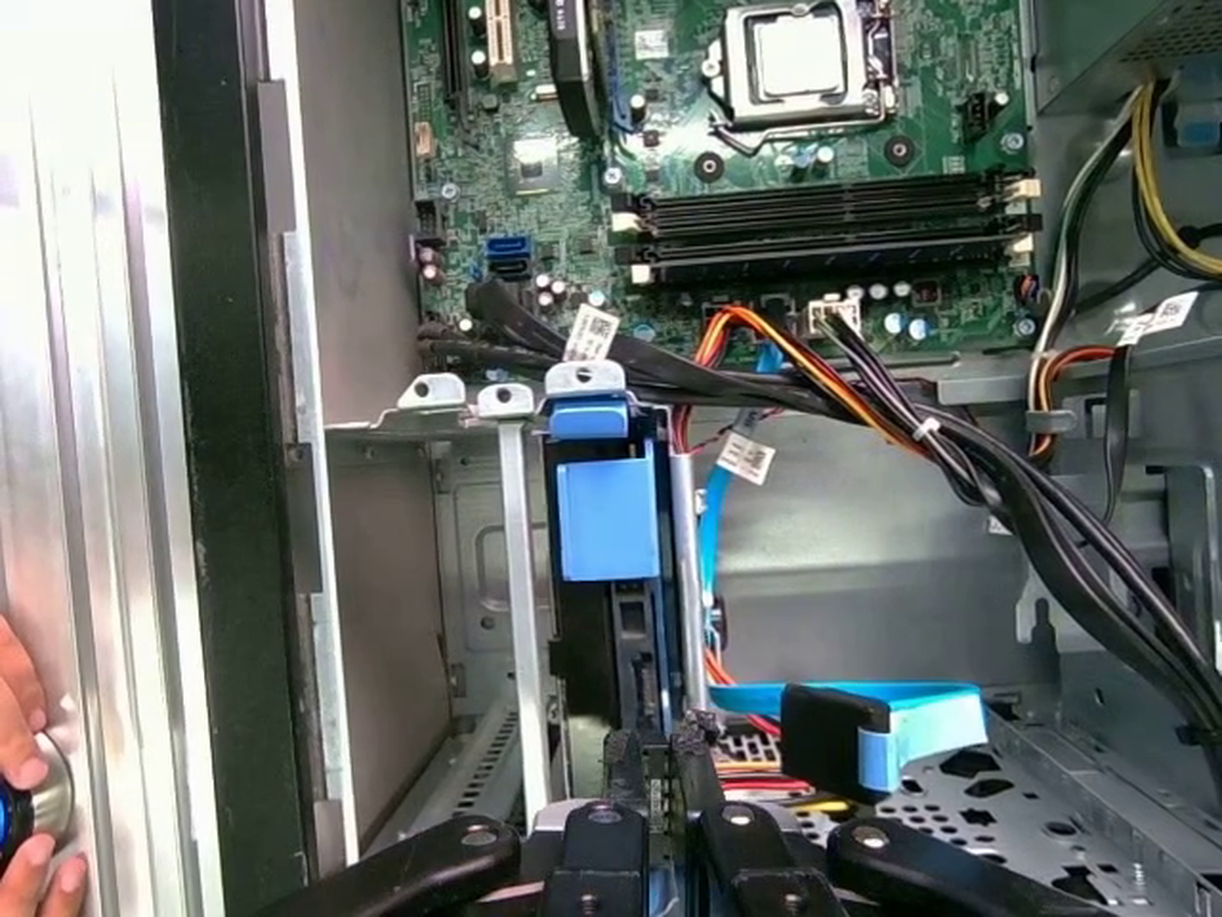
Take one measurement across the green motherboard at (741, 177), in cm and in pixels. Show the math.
Real size ≈ 21.0 cm
Opposite edges: (413, 177), (946, 177)
Size in the image = 946 − 413 = 533 px
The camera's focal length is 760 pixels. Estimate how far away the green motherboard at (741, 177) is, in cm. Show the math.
Depth = focal length × real size ÷ size in the image = 760 × 21.0 ÷ 533 = 29.9 cm
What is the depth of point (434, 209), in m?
0.30
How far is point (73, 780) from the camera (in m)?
0.34
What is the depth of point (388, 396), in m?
0.26
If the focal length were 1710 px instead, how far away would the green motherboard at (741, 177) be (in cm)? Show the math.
Depth = focal length × real size ÷ size in the image = 1710 × 21.0 ÷ 533 = 67.4 cm
